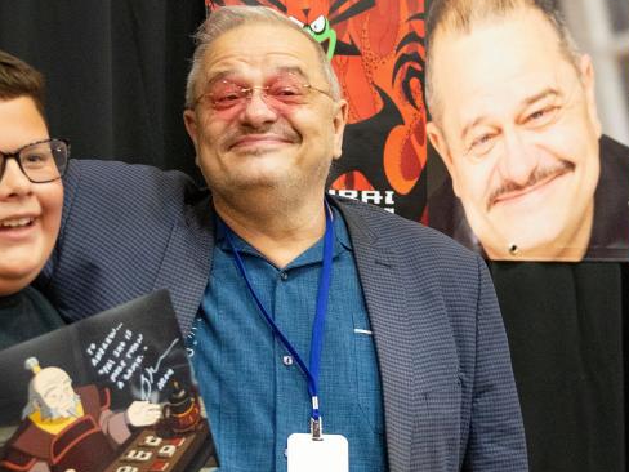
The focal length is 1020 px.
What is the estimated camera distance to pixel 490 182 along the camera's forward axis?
2421mm

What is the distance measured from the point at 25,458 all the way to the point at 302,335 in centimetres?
60

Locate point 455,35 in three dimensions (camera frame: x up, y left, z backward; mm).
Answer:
(472, -333, -2400)

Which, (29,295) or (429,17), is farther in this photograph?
(429,17)

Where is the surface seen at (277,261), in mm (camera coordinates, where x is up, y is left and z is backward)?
(-43, 62, -1741)

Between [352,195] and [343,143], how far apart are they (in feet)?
0.39

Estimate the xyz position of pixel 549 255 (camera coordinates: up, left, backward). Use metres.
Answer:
(-0.05, -0.57, -2.47)

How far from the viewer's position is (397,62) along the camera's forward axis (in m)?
2.36

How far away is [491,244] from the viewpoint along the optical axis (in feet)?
7.96

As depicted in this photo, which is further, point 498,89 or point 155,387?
point 498,89

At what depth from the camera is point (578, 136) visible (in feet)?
8.23

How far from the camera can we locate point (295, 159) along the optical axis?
1689mm

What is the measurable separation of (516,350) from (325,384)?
0.96 metres

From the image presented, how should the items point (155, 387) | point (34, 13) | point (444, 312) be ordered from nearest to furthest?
point (155, 387)
point (444, 312)
point (34, 13)

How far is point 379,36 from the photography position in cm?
234

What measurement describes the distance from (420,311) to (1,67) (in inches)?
31.5

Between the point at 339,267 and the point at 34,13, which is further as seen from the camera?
the point at 34,13

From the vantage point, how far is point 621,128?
101 inches

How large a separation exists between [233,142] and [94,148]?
53 cm

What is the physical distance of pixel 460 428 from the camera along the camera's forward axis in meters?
1.73

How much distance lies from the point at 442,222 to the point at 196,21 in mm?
727

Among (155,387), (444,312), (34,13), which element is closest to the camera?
(155,387)

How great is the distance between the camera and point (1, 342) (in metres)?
1.26
